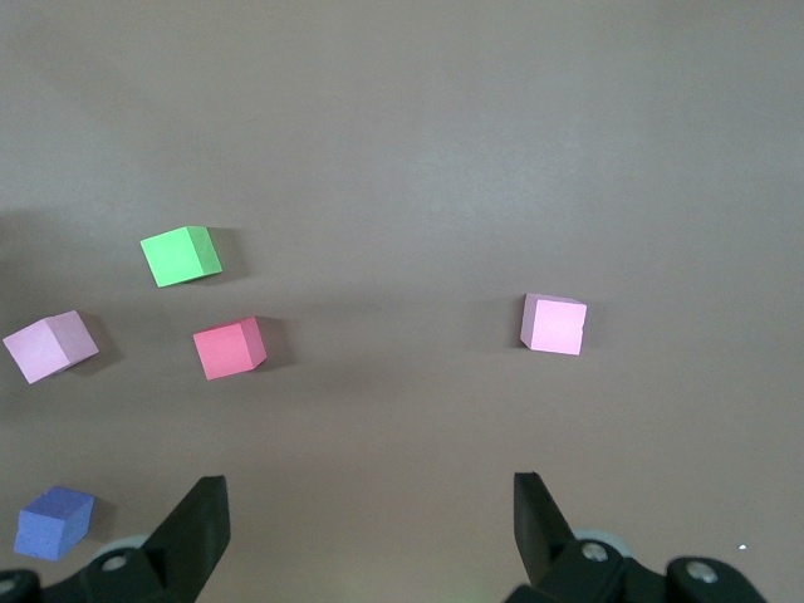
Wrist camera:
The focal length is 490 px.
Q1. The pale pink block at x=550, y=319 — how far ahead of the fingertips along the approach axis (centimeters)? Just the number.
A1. 41

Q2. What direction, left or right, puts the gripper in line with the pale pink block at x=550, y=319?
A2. right

